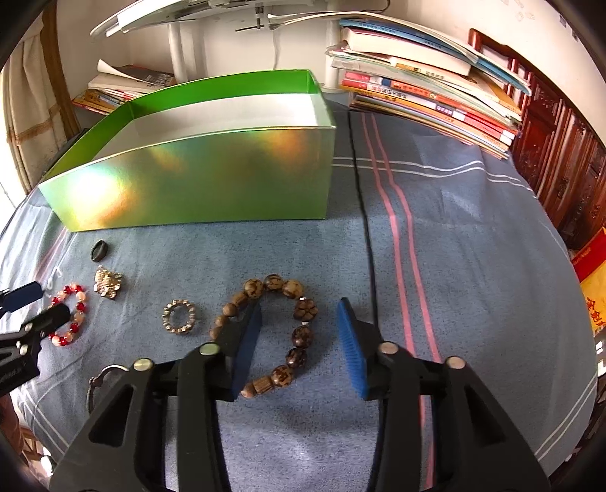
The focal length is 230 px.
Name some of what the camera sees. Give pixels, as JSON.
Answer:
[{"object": "brown wooden bead bracelet", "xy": [278, 329]}, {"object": "white stand post", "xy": [177, 49]}, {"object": "dark wooden cabinet", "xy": [560, 159]}]

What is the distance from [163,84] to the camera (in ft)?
1.211

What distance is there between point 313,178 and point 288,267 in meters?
0.059

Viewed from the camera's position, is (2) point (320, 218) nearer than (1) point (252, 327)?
No

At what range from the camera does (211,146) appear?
11.9cm

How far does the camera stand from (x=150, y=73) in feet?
1.218

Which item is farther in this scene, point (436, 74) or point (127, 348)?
point (436, 74)

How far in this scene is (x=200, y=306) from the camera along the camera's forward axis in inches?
5.20

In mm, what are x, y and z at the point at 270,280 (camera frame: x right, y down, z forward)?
(-17, 20, 137)

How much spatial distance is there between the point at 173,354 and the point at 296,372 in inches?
2.86

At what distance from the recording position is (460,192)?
19.1 centimetres

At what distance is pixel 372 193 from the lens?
194 mm

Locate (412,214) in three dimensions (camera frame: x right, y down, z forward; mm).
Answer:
(91, -26, 172)

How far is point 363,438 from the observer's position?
0.277 ft

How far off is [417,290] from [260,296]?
0.334ft

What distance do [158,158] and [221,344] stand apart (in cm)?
11.7

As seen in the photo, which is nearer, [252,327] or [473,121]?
[252,327]

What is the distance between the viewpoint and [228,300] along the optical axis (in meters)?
0.135
